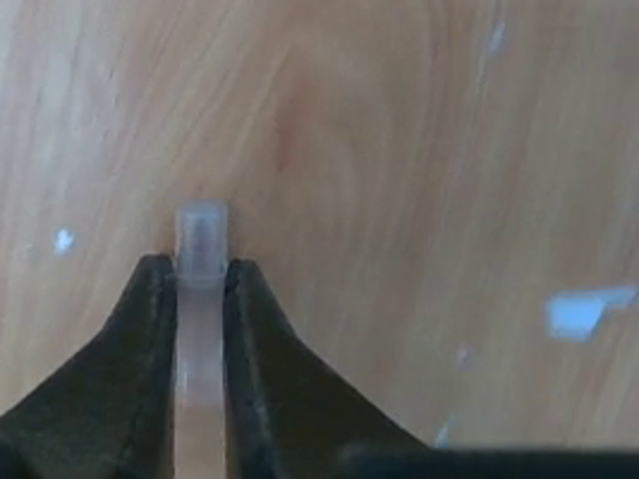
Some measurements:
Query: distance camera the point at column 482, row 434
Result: It's about 16.8 centimeters away.
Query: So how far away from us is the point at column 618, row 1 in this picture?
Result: 14.2 centimeters, roughly.
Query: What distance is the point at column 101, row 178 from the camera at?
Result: I'd estimate 14.8 centimeters.
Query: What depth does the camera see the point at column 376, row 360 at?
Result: 16.2 centimeters or so.
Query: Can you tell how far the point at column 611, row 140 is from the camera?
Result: I'd say 15.0 centimeters.
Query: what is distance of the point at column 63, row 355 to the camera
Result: 16.0 centimeters.
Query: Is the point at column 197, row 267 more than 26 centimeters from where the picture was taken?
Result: No.
